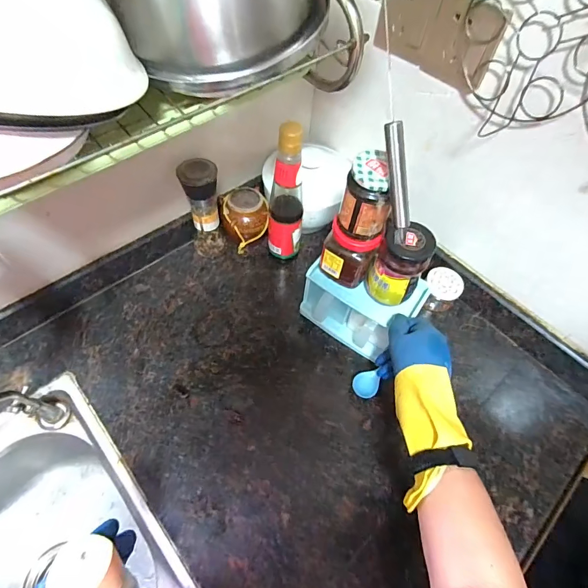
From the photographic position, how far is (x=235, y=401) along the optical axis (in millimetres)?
563

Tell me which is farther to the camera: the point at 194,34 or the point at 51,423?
the point at 51,423

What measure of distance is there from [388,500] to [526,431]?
0.810 ft

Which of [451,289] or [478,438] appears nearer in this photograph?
[478,438]

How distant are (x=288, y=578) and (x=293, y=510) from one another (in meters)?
0.071

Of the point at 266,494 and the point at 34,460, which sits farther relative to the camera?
the point at 34,460

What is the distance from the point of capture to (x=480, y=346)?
0.650 metres

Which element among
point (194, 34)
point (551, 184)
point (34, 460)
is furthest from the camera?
point (34, 460)

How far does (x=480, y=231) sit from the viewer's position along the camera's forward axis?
2.038ft

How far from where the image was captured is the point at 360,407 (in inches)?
22.60

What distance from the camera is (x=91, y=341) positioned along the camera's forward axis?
0.605m

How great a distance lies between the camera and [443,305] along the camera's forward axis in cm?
68.3

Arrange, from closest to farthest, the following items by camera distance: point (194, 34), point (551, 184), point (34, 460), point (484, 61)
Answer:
point (194, 34) → point (484, 61) → point (551, 184) → point (34, 460)

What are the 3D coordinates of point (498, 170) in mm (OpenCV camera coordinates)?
(298, -180, 545)

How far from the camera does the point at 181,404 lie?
0.560m

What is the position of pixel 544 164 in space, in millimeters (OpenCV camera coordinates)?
(329, -170, 492)

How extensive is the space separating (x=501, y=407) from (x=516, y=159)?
0.375m

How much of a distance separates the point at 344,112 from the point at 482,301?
16.66 inches

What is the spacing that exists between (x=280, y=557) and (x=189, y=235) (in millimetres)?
530

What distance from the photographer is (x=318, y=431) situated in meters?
0.553

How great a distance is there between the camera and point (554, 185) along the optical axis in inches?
19.69

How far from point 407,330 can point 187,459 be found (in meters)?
0.350

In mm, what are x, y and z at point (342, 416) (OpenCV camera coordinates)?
(74, 186, 566)
